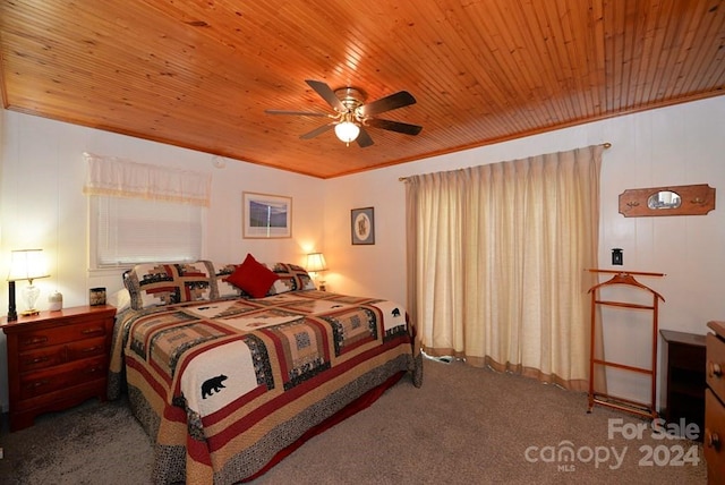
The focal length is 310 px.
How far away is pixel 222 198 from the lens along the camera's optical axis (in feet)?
12.9

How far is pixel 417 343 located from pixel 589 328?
4.95ft

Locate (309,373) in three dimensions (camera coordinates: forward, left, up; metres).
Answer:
(2.13, 0.36, -0.89)

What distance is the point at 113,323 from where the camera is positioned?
8.70 ft

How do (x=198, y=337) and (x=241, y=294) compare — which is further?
(x=241, y=294)

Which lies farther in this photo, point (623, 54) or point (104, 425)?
point (104, 425)

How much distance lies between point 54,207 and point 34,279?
65cm

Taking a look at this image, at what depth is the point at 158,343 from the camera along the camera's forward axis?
6.61ft

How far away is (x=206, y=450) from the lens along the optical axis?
1557 mm

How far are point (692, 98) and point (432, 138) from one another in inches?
78.9

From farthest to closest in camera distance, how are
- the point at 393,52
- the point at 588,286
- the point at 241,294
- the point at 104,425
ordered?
the point at 241,294 > the point at 588,286 > the point at 104,425 > the point at 393,52

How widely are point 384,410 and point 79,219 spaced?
322cm

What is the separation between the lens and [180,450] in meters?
1.63

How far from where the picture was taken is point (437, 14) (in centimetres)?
153

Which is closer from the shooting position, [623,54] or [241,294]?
[623,54]

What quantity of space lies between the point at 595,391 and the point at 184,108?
4198 millimetres

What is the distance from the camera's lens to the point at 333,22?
1.58 meters

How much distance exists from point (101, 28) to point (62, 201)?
1.94 m

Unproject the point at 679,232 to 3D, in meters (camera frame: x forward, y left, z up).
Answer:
(2.45, -2.49, 0.08)

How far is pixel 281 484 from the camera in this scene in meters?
1.75

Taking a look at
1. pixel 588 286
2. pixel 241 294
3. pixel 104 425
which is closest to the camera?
pixel 104 425

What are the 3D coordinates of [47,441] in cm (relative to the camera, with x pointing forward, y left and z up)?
(209, 211, -133)

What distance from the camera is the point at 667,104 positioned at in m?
2.46
